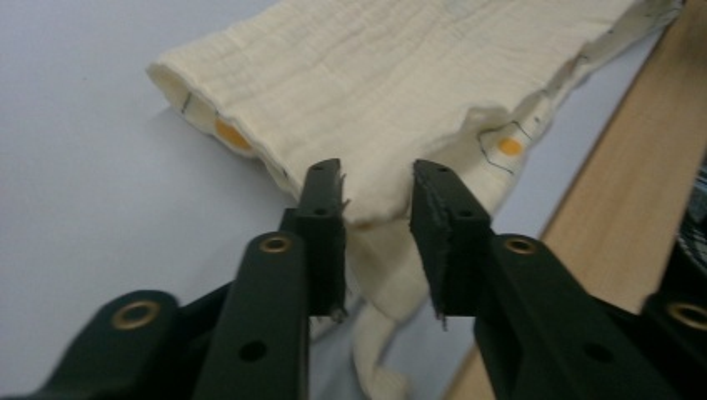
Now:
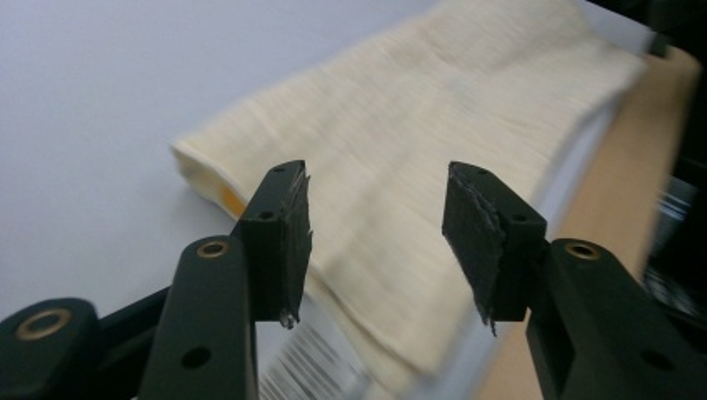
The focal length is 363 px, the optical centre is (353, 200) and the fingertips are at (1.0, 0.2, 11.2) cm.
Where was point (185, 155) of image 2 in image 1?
[176, 80]
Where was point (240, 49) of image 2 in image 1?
out of view
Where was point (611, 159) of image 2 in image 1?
[647, 100]
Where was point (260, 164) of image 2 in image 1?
[257, 95]
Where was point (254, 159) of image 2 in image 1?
[249, 90]
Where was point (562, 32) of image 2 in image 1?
out of view
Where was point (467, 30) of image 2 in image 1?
out of view
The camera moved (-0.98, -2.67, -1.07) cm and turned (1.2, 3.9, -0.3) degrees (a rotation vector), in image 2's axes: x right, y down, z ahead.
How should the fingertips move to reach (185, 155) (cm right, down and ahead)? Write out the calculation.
In image 1: (176, 80)
Lens distortion: small
Without the rotation = (176, 80) rotated by (-1.2, -3.9, 0.3) degrees = (146, 83)
Disparity in y = 83 - 155 = -72 px
Pixels from centre = 83 - 200 = -117 px
Depth = (focal length * move down - pixels from centre * move ahead) / disparity = (363 * (-2.67) - (-117) * (-1.07)) / (-72) = (-969.21 - 125.19) / (-72) = -1094.4 / (-72) = 15.2 cm
Right of the camera = (x - centre x) * depth / focal length = (185 - 353) * 15.2 / 363 = -7.0 cm
Down from the camera = (y - centre y) * depth / focal length = (155 - 200) * 15.2 / 363 = -1.9 cm
From the fingertips = (right, down, depth) - fingertips = (-7.0, -1.9, 15.2) - (1.0, 0.2, 11.2) = (-8.0, -2.1, 4.0) cm
Would closing now pinch that exact spot? no
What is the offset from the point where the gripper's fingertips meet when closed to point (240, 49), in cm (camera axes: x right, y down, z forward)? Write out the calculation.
In image 1: out of view, so can't triangulate
Estimated depth: about 23.1 cm
Right of the camera = (x - centre x) * depth / focal length = (240 - 353) * 23.1 / 363 = -7.2 cm
Down from the camera = (y - centre y) * depth / focal length = (49 - 200) * 23.1 / 363 = -9.6 cm
From the fingertips = (right, down, depth) - fingertips = (-7.2, -9.6, 23.1) - (1.0, 0.2, 11.2) = (-8.2, -9.8, 11.9) cm
Would closing now pinch that exact spot? no
